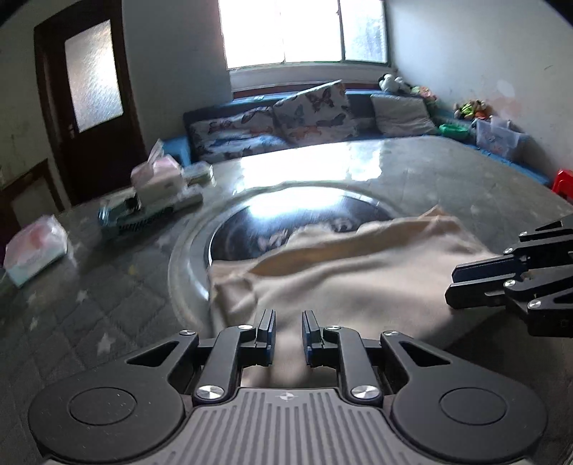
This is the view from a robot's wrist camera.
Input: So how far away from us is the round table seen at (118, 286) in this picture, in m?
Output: 0.261
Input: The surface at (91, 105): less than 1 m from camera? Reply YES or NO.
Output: NO
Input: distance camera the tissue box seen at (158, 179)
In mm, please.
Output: 397
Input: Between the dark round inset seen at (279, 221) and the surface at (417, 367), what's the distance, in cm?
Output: 28.8
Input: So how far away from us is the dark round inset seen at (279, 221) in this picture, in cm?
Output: 34.2
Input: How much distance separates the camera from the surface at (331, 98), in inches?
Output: 72.4
